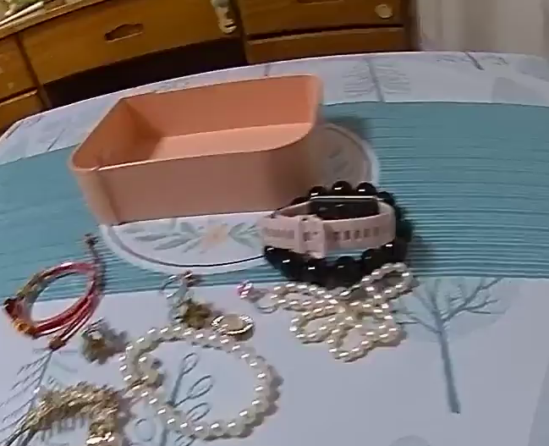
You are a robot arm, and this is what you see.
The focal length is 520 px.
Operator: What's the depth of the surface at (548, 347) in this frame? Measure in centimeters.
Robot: 22.2 centimeters
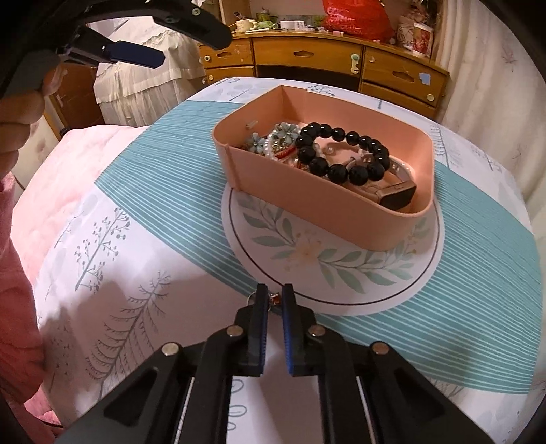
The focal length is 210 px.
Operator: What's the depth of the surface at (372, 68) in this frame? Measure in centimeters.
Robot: 54.0 centimeters
